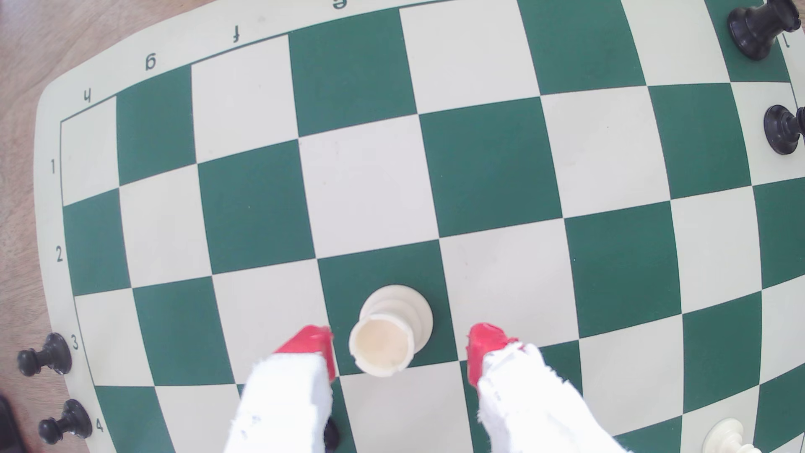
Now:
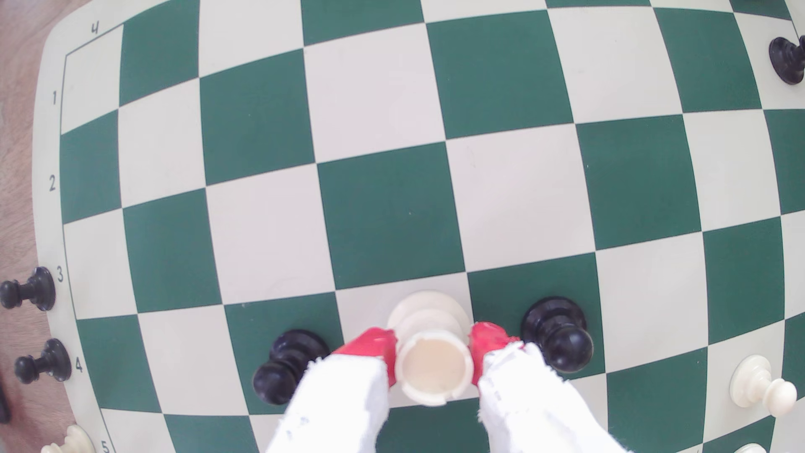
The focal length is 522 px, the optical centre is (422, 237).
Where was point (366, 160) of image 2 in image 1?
[364, 257]
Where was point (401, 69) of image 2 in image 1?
[395, 166]
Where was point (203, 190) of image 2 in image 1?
[209, 278]
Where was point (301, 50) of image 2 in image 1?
[296, 141]
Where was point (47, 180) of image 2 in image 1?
[53, 250]
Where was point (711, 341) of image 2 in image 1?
[685, 410]
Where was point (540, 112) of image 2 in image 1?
[530, 208]
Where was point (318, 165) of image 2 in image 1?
[319, 260]
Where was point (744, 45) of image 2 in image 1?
[739, 117]
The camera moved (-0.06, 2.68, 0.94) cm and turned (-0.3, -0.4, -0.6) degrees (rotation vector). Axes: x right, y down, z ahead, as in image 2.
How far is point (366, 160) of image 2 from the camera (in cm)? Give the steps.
Match in image 1: (364, 257)
Lens distortion: small
With the camera's turn undone = (364, 257) rotated by (0.3, 0.4, 0.6) degrees = (368, 254)
Parallax in y = 254 - 160 = 94 px
Pixels from centre = 254 - 237 = 17 px
Depth = (focal length * move down - pixels from centre * move ahead) / parallax = (522 * 2.68 - 17 * 0.94) / 94 = (1398.96 - 15.98) / 94 = 1382.98 / 94 = 14.7 cm
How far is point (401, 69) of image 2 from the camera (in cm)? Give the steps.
Match in image 1: (395, 166)
Lens distortion: too large to triangulate
Depth ~ 14.4 cm
